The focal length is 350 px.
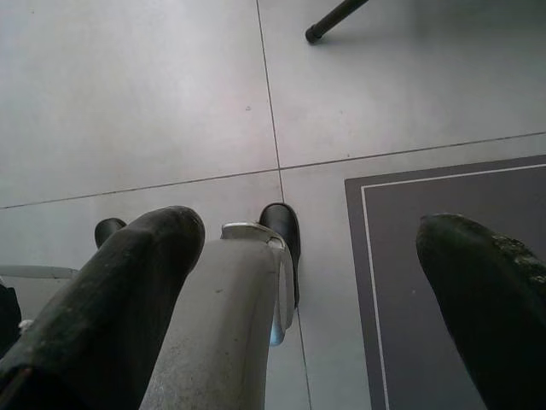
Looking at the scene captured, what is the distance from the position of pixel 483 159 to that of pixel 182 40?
0.55 metres

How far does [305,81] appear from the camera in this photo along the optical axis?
0.59m

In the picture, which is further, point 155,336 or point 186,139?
point 186,139

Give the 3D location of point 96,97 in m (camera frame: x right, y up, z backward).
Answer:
(-0.317, 0.186, -0.619)

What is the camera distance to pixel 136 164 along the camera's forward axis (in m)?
0.62

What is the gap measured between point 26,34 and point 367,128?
0.63m

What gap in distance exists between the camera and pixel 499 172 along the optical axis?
1.899 feet

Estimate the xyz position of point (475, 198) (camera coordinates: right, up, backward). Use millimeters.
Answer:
(343, 5, -582)

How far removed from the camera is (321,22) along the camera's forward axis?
21.09 inches

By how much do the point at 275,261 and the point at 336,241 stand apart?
396 millimetres

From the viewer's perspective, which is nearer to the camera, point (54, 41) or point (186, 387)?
point (186, 387)

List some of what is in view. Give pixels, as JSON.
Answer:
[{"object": "dark mat", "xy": [399, 257]}]

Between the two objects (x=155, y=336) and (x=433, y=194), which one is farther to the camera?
(x=433, y=194)

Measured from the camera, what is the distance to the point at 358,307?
60.7cm

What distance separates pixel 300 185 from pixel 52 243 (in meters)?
0.47

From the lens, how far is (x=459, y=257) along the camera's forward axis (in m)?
0.08

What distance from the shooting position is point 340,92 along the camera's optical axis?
1.926 feet

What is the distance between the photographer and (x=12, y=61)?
625 millimetres
